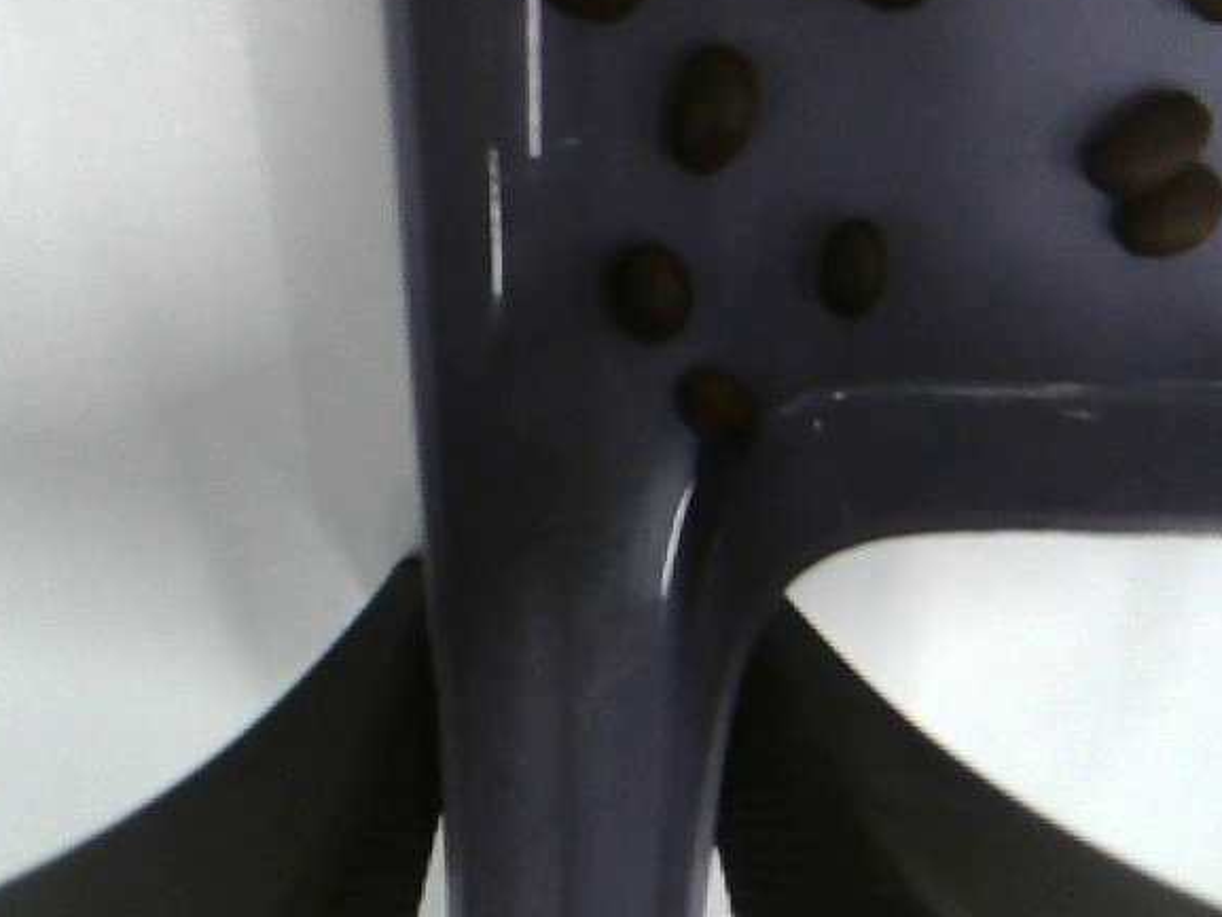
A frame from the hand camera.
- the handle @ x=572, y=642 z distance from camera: 0.13m
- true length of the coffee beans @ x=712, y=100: 0.01m
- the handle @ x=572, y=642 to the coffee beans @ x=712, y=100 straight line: 0.07m
